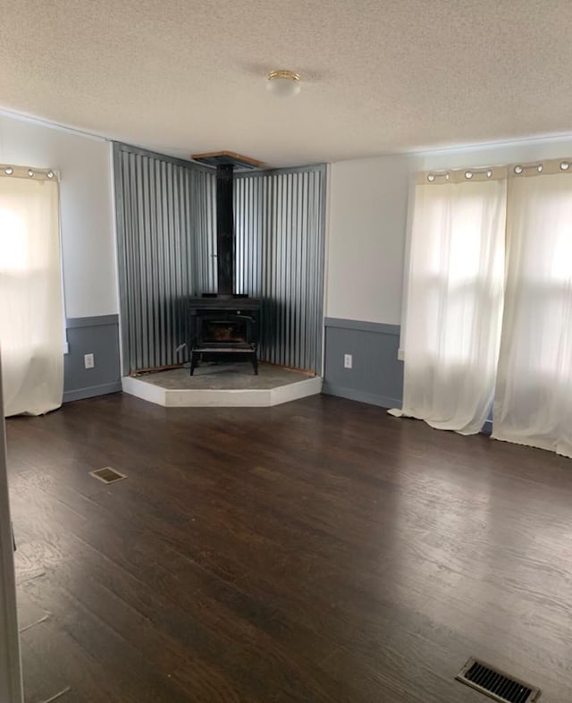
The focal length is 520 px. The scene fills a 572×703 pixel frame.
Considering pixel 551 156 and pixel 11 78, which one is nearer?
pixel 11 78

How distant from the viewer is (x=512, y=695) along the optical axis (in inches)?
62.9

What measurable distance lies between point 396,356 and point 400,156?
67.3 inches

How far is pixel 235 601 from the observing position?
78.8 inches

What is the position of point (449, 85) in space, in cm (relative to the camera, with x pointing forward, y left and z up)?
(272, -86, 140)

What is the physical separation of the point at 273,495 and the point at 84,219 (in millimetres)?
2924

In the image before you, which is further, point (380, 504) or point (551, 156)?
point (551, 156)

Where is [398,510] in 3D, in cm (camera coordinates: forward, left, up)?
(277, -60, -85)

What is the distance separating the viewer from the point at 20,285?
3.93 m

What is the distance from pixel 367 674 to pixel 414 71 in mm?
2600

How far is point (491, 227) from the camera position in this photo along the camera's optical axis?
3.83 metres

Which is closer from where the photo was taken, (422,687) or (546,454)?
(422,687)

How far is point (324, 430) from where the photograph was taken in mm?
4035

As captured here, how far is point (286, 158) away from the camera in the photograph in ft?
15.6

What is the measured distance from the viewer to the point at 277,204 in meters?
5.30

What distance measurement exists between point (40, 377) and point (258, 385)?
1.81 meters

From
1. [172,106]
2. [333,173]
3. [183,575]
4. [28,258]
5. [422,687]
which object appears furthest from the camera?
[333,173]

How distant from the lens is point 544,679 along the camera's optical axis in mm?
1664

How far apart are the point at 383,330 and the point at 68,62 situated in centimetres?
314

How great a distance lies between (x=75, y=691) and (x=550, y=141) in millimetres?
4095

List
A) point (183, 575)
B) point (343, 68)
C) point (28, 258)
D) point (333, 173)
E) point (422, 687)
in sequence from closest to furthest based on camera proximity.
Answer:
point (422, 687)
point (183, 575)
point (343, 68)
point (28, 258)
point (333, 173)

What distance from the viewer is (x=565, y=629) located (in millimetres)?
1891

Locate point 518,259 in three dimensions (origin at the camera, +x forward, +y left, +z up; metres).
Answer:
(3.72, -1.67, 0.66)
